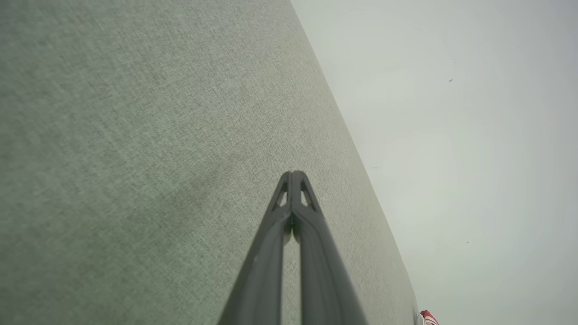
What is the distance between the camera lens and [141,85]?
0.11 metres

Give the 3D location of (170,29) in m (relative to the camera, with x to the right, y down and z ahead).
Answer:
(-0.074, -0.091, 0.135)

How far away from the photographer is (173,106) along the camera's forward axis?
0.13m

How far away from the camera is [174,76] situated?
132 mm

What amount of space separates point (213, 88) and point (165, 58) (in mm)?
34

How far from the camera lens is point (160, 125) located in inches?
4.72

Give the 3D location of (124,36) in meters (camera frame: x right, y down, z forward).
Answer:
(-0.086, -0.072, 0.111)

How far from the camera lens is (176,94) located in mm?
131

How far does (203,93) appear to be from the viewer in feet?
0.48

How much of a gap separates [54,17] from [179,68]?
59mm

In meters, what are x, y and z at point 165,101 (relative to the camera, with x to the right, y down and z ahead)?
(-0.071, -0.041, 0.125)

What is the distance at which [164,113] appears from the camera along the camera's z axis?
0.12 metres

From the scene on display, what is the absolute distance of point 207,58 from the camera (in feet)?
0.50

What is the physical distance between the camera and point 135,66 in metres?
0.11
